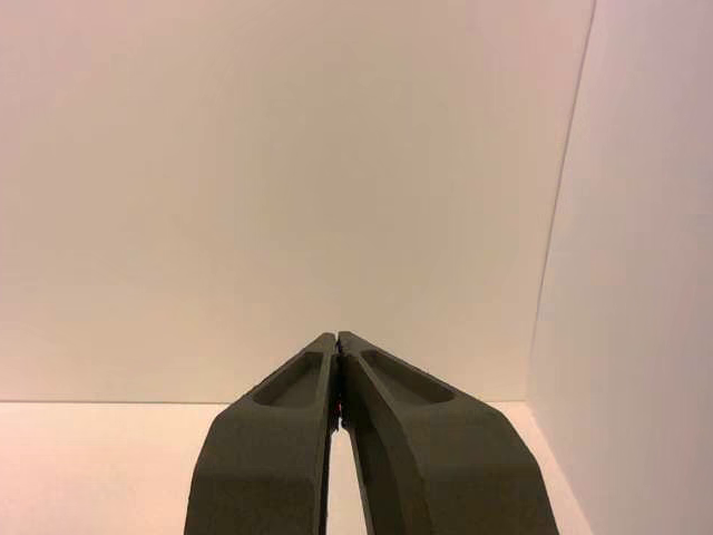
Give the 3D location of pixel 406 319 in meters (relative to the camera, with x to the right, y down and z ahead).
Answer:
(0.063, 0.068, 0.633)

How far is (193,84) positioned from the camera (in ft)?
1.67

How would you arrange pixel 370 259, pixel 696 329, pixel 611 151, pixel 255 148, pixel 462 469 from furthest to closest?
pixel 370 259 → pixel 255 148 → pixel 611 151 → pixel 696 329 → pixel 462 469

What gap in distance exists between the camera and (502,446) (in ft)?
0.24

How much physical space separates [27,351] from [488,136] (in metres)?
0.68

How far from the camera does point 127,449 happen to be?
585 millimetres

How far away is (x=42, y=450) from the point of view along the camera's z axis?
57.5 cm

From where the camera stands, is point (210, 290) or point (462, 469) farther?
point (210, 290)

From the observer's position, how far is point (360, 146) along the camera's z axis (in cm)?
54.4

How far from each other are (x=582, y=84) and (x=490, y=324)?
11.81 inches

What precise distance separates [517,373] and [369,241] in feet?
0.93

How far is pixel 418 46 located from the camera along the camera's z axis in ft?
1.67

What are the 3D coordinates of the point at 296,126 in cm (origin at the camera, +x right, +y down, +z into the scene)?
(-6.9, -16.0, 53.2)

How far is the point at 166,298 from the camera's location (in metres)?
0.61

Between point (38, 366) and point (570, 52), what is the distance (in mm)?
788

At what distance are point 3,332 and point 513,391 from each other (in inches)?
28.44

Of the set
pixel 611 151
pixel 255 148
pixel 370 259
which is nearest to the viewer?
pixel 611 151

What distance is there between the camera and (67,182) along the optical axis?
0.54m

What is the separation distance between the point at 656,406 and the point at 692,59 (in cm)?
28.2

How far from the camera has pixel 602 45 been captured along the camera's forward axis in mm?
496

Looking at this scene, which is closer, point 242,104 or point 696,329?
point 696,329

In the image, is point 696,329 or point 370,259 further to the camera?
point 370,259

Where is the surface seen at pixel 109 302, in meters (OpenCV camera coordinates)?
(-0.333, 0.047, 0.607)
